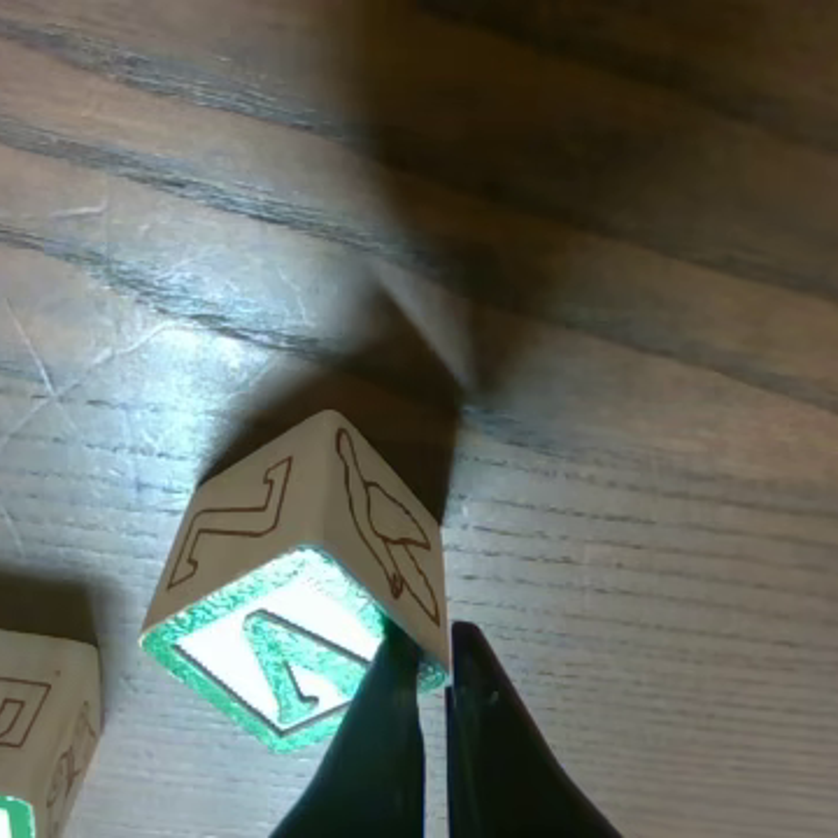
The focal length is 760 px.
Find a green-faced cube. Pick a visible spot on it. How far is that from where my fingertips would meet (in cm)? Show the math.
Where the fingertips would meet: pixel (407, 692), depth ≈ 9.5 cm
Green-faced cube: pixel (306, 557), depth ≈ 8.9 cm
Ahead = object depth − fingertip depth = 8.9 − 9.5 = -0.6 cm
Right of the fingertips ≈ -1.2 cm
Down from the fingertips ≈ -1.8 cm
Total distance = √(ahead² + right² + down²) = √((-0.6)² + (-1.2)² + (-1.8)²) = 2.2 cm
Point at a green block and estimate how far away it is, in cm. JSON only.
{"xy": [268, 643], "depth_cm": 9.6}
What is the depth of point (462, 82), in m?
0.089
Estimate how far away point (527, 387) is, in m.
0.110
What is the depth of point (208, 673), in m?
0.098
